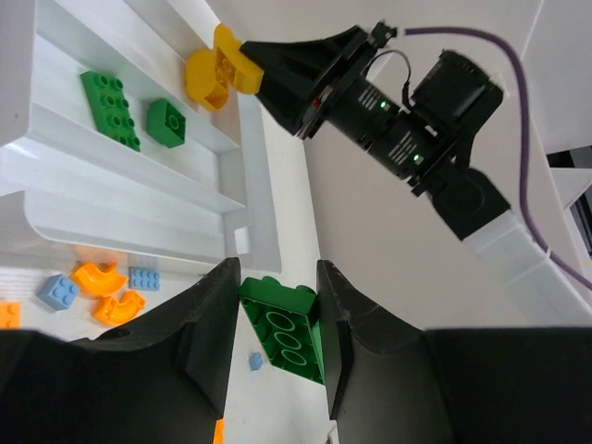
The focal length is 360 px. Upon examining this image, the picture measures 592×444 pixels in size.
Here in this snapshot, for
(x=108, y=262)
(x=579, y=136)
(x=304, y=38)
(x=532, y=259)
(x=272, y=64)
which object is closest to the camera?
(x=108, y=262)

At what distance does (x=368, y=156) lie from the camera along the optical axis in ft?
3.050

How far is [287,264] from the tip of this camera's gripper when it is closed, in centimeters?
49.5

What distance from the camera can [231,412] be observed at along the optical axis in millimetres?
381

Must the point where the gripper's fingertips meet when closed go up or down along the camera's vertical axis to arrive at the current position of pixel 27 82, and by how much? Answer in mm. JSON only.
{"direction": "up", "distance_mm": 95}

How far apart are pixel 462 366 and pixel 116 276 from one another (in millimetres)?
278

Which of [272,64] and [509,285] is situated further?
[509,285]

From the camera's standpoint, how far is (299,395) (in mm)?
568

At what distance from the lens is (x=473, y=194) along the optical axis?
1.132ft

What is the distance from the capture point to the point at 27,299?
207 mm

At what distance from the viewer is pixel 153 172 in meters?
0.306

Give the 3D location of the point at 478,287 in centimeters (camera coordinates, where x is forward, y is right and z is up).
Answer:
(78.7, 39.6, -13.2)

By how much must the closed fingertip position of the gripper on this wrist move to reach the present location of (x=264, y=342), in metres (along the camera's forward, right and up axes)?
(0.012, -0.009, -0.036)

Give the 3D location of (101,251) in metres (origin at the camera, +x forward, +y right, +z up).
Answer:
(0.227, -0.124, -0.015)

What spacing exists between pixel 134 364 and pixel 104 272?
23.6 cm

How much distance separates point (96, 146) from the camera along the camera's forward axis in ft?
0.833

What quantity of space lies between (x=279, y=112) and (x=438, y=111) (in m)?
0.154

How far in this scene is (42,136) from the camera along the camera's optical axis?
230 mm

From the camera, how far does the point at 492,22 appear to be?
696 millimetres

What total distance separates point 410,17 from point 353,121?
43.9 cm

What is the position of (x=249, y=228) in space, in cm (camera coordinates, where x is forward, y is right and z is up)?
(50.9, -6.8, -0.3)

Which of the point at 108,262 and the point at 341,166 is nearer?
the point at 108,262

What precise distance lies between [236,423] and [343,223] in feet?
1.986

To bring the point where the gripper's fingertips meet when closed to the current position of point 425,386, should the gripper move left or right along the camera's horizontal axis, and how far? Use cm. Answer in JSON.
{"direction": "right", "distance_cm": 2.0}

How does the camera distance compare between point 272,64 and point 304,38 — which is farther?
point 304,38

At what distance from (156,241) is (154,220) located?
0.063 feet

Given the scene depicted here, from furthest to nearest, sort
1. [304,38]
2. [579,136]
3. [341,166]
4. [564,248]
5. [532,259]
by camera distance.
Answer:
[579,136] → [341,166] → [564,248] → [304,38] → [532,259]
